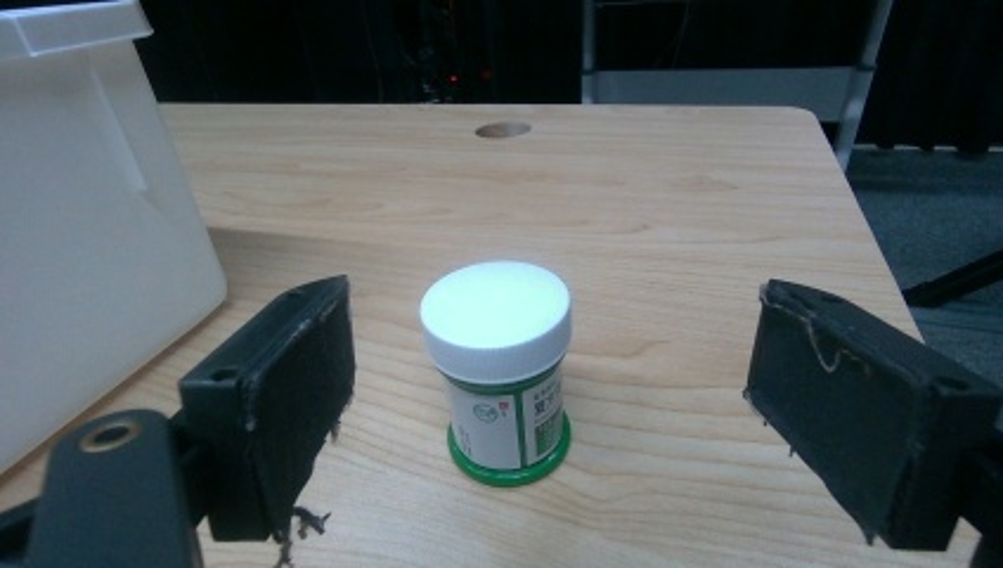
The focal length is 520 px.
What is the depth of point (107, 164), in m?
0.182
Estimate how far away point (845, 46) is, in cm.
145.6
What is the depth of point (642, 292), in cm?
23.1
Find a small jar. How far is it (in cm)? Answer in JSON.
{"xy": [495, 306], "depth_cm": 13.9}
